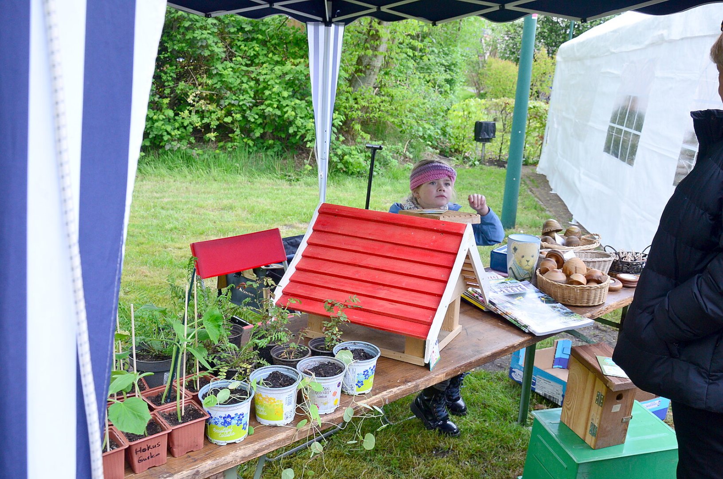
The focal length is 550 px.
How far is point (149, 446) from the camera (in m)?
1.288
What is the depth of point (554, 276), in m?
2.516
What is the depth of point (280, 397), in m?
1.482
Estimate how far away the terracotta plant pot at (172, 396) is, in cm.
147.1
